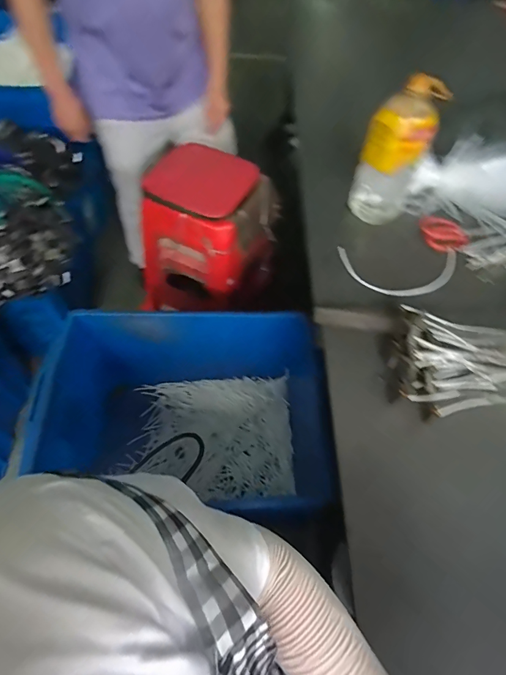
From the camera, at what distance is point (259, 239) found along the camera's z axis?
1210 mm

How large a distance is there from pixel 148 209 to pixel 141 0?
0.528m

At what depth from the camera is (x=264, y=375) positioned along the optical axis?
112.6 cm

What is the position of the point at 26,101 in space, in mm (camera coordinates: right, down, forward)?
(-879, -915, 1530)

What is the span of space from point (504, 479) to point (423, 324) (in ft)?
0.962

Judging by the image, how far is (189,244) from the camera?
1.124 m

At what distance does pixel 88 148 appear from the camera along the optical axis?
1.712 meters

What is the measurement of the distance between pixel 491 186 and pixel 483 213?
0.204 ft

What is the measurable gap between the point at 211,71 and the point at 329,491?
1176 mm

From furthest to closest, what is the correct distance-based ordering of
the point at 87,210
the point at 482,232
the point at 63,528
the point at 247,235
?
the point at 87,210
the point at 247,235
the point at 482,232
the point at 63,528

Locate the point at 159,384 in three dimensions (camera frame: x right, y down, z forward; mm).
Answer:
(-269, 135, 1132)

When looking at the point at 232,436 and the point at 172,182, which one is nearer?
the point at 232,436

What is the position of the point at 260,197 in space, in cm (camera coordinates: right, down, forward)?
(2.3, -40.5, 113.9)

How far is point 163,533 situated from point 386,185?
837 mm

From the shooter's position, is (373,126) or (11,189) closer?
(373,126)

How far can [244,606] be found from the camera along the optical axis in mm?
244

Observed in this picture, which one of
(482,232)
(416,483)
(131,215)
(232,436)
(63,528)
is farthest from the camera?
(131,215)

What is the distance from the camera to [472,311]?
855mm

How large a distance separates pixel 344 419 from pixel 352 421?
15mm

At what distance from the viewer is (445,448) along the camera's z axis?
0.607 m

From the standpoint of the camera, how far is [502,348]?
0.694 meters

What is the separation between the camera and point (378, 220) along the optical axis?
94.0 centimetres
